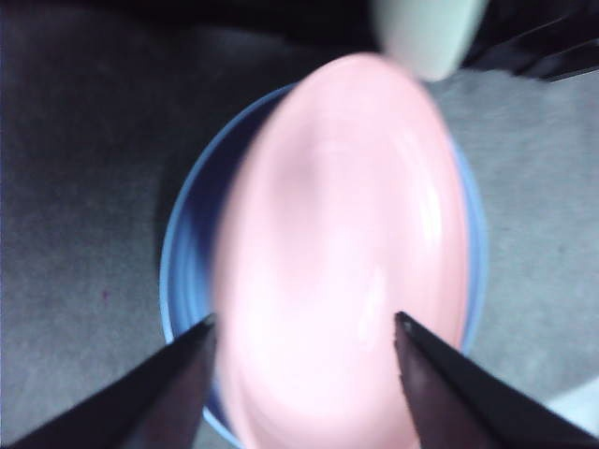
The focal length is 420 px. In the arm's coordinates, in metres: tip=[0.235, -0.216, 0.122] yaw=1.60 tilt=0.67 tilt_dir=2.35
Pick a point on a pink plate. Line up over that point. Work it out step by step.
Pink plate: at (342, 234)
Where the gripper would land: (249, 310)
Offset right in the picture: about 0.061 m
Offset up in the picture: about 0.032 m
Picture right, in the arm's axes = (cos(yaw), sin(yaw)) = (cos(1.60), sin(1.60)) = (-0.029, 1.000)
Picture up, in the arm's axes = (-sin(yaw), cos(yaw)) = (-1.000, -0.029)
Move = offset right * picture right + offset up * picture up = 0.061 * (-0.029, 1.000) + 0.032 * (-1.000, -0.029) = (-0.034, 0.060) m
Goal = tip + move = (0.235, -0.216) + (-0.034, 0.060) = (0.201, -0.156) m
Distance to move = sqrt((-0.034)^2 + 0.060^2) = 0.069 m
Lined up to begin with (within 0.02 m)? 0.069 >= 0.02, so no
